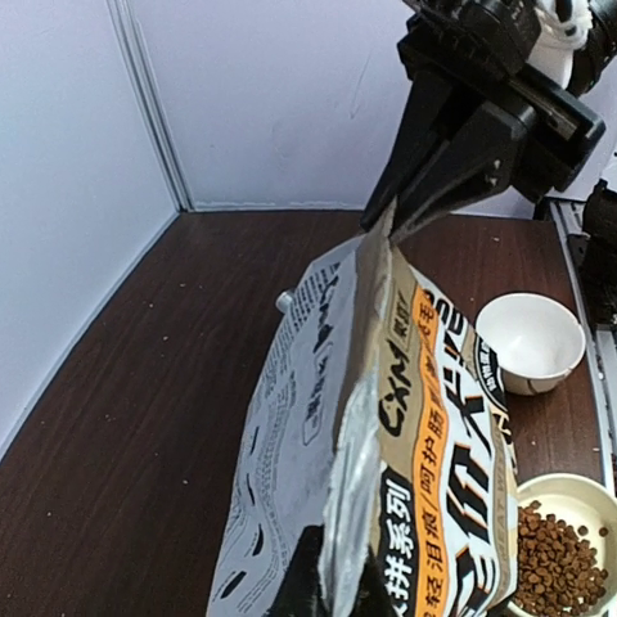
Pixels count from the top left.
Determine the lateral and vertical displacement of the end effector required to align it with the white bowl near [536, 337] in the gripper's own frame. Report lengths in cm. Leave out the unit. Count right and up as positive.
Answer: +22.9, -11.3
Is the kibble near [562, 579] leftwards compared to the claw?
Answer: Nope.
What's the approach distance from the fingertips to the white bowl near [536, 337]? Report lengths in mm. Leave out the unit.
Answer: 340
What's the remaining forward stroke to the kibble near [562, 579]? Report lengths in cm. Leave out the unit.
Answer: 9.2
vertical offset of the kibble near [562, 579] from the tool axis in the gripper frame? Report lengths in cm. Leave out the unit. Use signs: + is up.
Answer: -19.7
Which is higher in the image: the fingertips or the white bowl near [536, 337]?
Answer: The white bowl near [536, 337].
